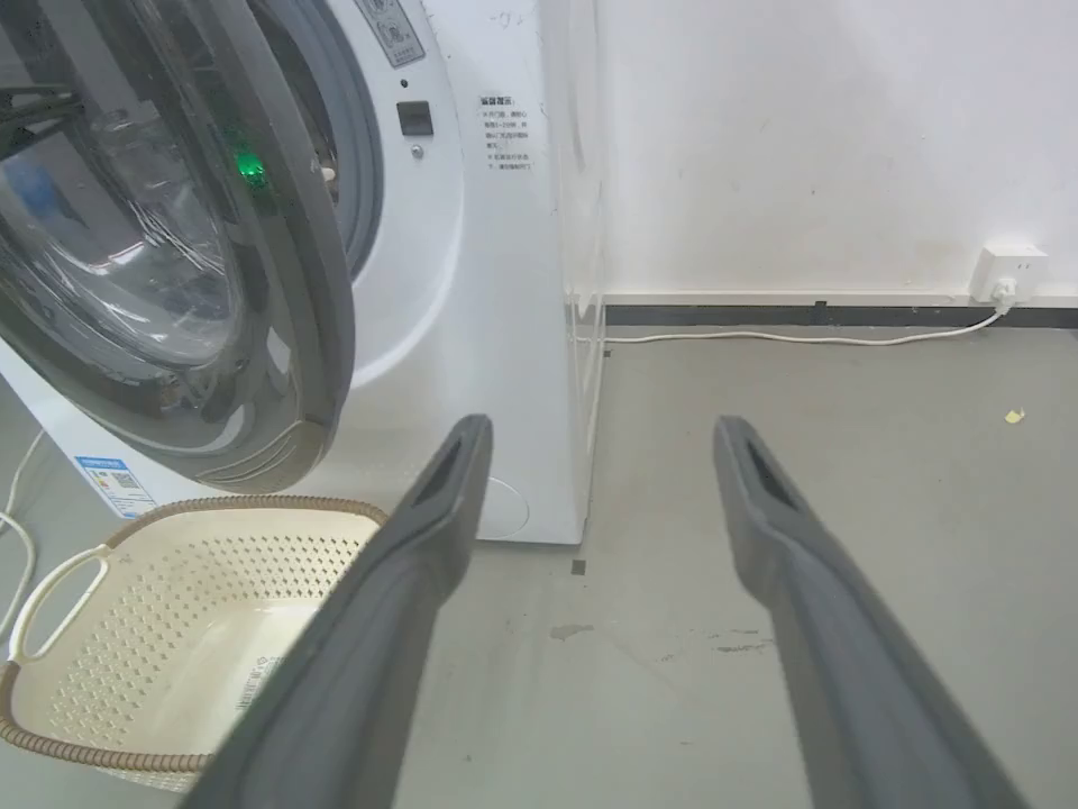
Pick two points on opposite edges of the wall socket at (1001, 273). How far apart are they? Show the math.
True size ≈ 11.4 cm
Opposite edges: (974, 273), (1045, 273)
Apparent size = 1045 - 974 = 71 px
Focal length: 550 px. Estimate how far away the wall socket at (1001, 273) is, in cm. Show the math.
Distance from the camera = focal length · true size / apparent size = 550 · 11.4 / 71 = 88.3 cm
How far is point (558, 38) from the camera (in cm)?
37.2
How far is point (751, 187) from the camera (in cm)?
88.5
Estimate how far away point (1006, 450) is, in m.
0.766
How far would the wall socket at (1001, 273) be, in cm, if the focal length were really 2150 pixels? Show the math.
Distance from the camera = focal length · true size / apparent size = 2150 · 11.4 / 71 = 345.2 cm
